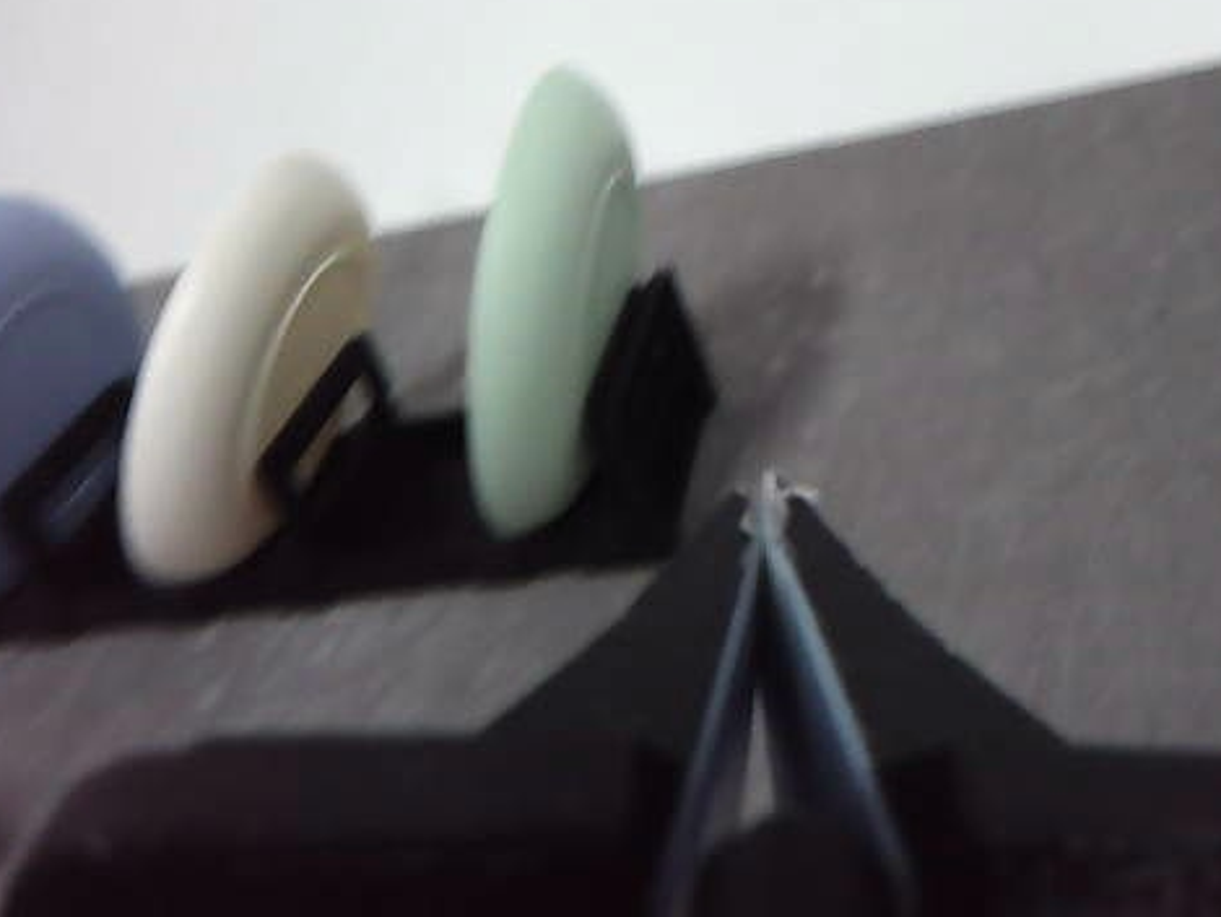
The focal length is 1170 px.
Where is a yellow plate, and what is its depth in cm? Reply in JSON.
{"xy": [232, 367], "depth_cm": 44.3}
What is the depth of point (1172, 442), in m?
0.465
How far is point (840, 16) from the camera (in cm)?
76.0
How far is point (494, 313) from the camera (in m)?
0.394
